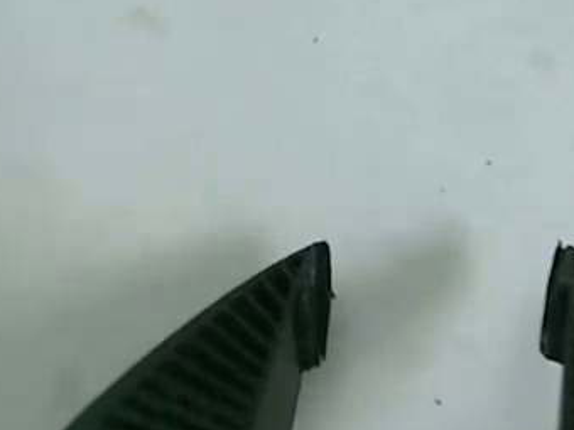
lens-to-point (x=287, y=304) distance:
11.8 cm.
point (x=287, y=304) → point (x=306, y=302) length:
0.4 cm.
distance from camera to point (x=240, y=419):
9.7 cm.
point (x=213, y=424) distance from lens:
9.6 cm.
